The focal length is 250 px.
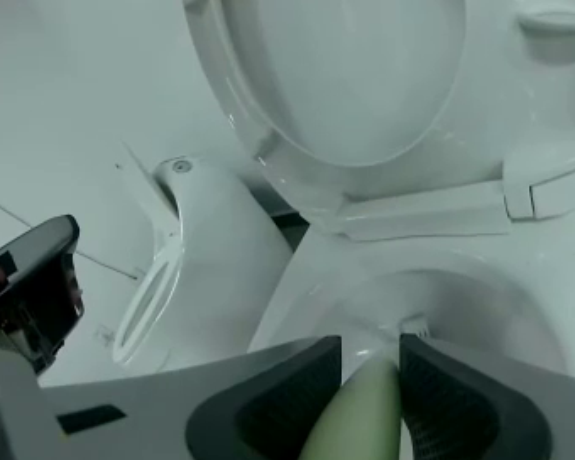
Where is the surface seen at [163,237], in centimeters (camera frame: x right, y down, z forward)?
(-45.6, 3.0, 95.6)

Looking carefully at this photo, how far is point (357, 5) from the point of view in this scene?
173mm

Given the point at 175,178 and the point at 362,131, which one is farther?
the point at 175,178

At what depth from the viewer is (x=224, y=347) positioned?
72.8cm

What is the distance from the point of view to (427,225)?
20.3 centimetres

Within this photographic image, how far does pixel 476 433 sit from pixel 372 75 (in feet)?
0.862

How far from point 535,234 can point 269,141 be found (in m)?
0.276

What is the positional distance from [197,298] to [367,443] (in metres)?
0.659

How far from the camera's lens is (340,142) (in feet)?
0.848

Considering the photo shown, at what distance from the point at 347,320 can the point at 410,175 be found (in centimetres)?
18.6

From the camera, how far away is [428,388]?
75 millimetres

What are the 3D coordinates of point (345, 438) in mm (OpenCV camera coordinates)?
(15, 72, 74)

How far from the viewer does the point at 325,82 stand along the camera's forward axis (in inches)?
9.44

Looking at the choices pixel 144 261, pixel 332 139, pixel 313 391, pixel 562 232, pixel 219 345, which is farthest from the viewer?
pixel 144 261

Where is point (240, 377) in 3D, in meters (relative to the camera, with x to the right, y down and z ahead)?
(-0.016, 0.045, 0.076)

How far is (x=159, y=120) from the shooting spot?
108.9 cm

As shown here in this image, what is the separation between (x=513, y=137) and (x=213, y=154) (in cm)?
108.0

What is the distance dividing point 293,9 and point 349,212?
0.220 meters

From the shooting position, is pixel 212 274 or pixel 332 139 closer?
pixel 332 139

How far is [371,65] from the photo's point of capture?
20.2cm

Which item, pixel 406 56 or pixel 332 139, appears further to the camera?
pixel 332 139

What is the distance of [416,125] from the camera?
0.675ft

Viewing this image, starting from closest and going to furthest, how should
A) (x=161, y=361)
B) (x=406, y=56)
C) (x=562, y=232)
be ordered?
(x=562, y=232) < (x=406, y=56) < (x=161, y=361)
